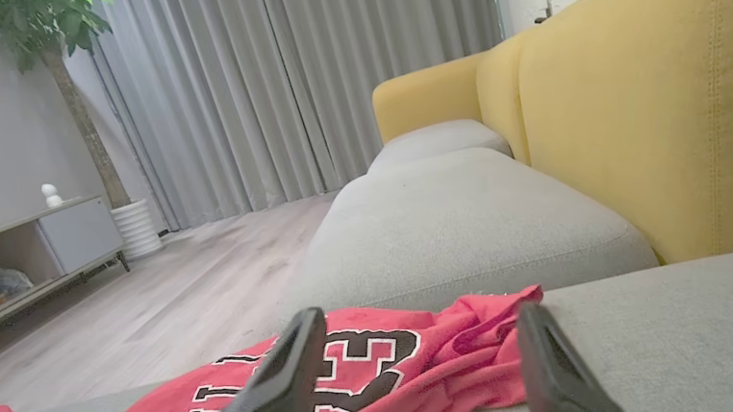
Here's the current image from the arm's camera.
Tell me whether the surface at (100, 319) is closer to the camera than the surface at (378, 71).
yes
Tell me whether the surface at (693, 350) is closer to the camera than the surface at (337, 102).
yes
Tell me whether the surface at (605, 225) is closer to the camera than the surface at (170, 170).
yes
